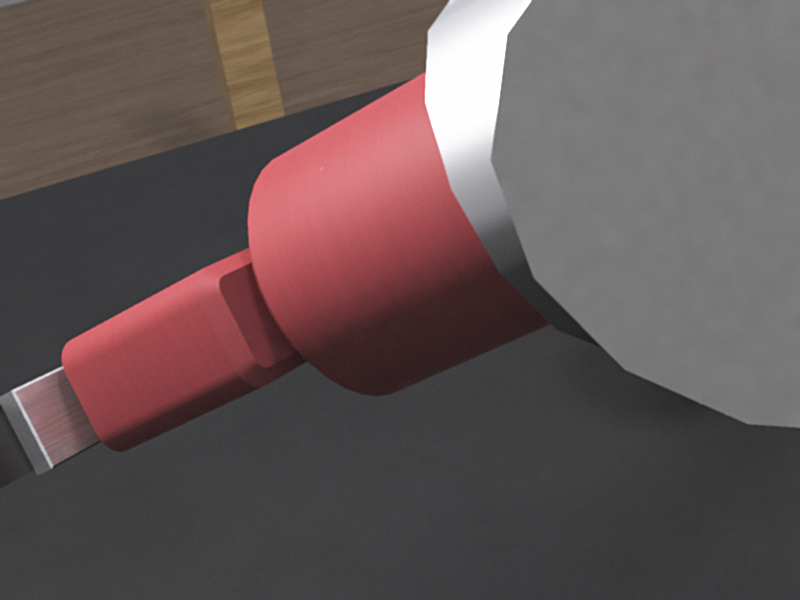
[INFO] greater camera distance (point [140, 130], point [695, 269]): Point [140, 130].
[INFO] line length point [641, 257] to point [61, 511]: 42.2 centimetres.
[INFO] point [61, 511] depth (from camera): 67.1 centimetres.
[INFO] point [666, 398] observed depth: 67.6 centimetres.
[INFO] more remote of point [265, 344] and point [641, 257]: Point [265, 344].
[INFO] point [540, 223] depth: 30.1 centimetres.
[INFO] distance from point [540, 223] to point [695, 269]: 2.8 centimetres.
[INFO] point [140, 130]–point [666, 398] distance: 189.2 centimetres.
